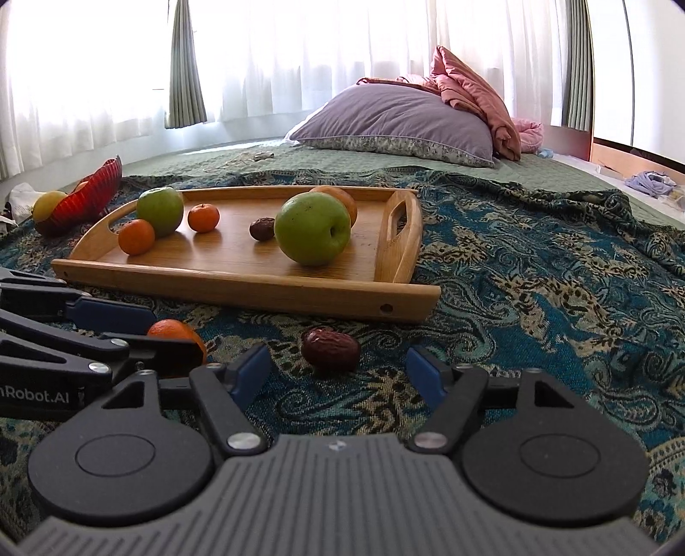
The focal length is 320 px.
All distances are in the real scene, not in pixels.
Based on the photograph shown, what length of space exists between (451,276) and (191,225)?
26.4 cm

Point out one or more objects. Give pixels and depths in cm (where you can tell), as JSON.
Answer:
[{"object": "brown date", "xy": [330, 353], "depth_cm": 15.5}, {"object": "red bowl", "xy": [86, 197], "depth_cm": 38.7}, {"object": "purple pillow", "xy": [398, 120], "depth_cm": 85.5}, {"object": "yellow fruit", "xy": [49, 205]}]

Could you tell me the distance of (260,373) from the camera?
111mm

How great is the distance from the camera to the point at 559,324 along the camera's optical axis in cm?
16.1

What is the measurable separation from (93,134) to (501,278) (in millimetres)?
1584

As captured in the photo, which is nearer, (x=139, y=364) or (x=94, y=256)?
(x=139, y=364)

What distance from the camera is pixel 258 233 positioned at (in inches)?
11.45

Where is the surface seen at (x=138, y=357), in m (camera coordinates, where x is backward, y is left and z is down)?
(-0.109, 0.082, 0.035)

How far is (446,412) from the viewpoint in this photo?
66mm

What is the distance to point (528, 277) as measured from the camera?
0.231 meters

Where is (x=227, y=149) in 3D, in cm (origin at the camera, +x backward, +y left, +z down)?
(-134.6, 51.6, -57.4)

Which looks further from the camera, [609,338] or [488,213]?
[488,213]

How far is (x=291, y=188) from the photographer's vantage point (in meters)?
0.415

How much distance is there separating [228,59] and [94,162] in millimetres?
928

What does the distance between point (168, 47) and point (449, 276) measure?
1916mm

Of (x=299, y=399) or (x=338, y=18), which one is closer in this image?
(x=299, y=399)

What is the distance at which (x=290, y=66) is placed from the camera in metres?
1.437

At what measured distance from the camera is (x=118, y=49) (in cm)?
100.3
